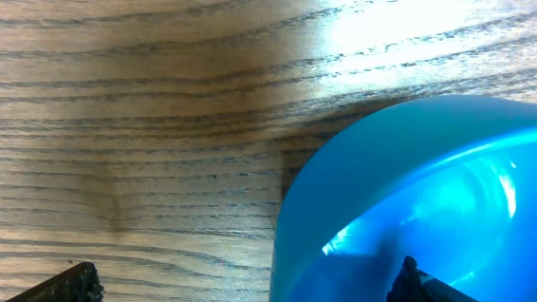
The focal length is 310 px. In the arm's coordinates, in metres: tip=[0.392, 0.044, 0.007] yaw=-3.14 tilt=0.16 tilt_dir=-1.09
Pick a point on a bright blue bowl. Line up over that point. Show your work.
Bright blue bowl: at (455, 176)
Where the gripper would land: (251, 256)
Offset right in the image ~ 0.061 m
Offset up in the image ~ 0.033 m
Image right, in the arm's axes = (cos(yaw), sin(yaw)) = (cos(-3.14), sin(-3.14)) = (-1.000, -0.002)
Image up, in the arm's axes = (-sin(yaw), cos(yaw)) = (0.002, -1.000)
Move = offset right * image right + offset up * image up = 0.061 * (-1.000, -0.002) + 0.033 * (0.002, -1.000) = (-0.061, -0.033) m
Goal = tip + move = (0.392, 0.044) + (-0.061, -0.033) = (0.331, 0.011) m
Length of the move = sqrt((-0.061)**2 + (-0.033)**2) = 0.069 m
Lined up already (within 0.02 m)? 0.069 >= 0.02, so no
